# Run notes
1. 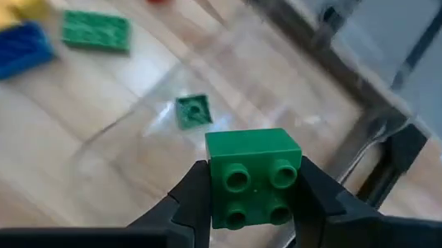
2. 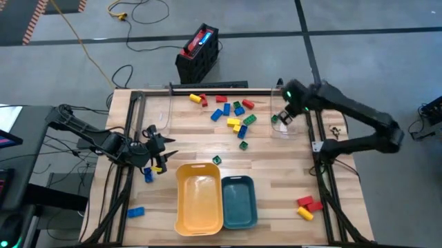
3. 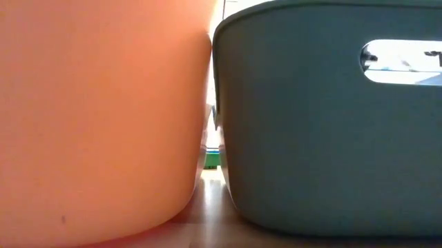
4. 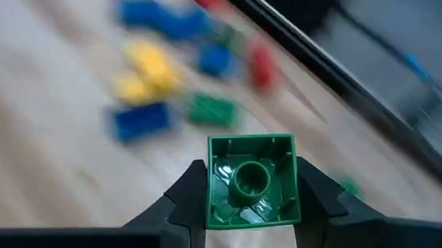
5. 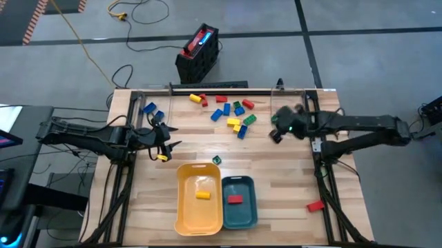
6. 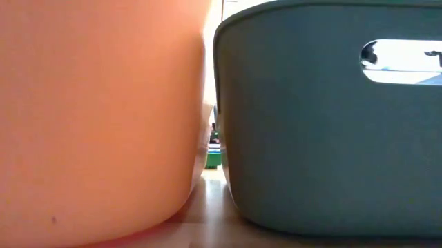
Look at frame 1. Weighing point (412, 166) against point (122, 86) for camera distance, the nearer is point (122, 86).
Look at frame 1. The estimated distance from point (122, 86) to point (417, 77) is 39.4 cm.
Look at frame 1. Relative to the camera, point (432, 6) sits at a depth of 39.8 cm.
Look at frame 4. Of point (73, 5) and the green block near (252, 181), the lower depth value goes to the green block near (252, 181).
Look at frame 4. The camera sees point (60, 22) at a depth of 33.3 cm.
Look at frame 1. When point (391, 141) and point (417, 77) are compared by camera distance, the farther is point (417, 77).
